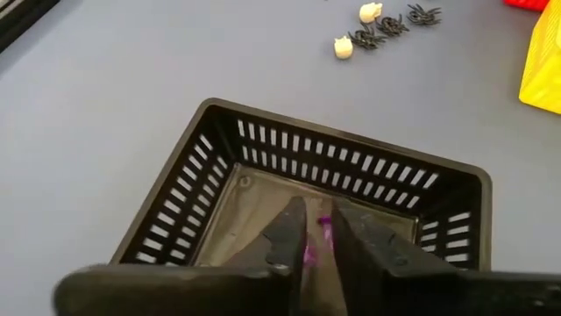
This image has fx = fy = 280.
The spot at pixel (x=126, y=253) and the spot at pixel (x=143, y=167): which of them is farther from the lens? The spot at pixel (x=143, y=167) is further away.
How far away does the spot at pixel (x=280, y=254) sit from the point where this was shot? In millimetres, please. The spot at pixel (x=280, y=254) sits about 62 millimeters away.
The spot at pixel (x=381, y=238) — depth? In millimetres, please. The spot at pixel (x=381, y=238) sits about 70 millimeters away.
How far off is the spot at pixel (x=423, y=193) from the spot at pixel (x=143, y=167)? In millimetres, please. ~187 millimeters
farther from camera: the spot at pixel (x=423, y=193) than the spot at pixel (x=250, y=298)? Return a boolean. True
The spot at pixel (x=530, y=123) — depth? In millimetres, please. Around 207 millimeters.
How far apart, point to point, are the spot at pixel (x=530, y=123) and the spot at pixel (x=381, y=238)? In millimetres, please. Approximately 215 millimeters.
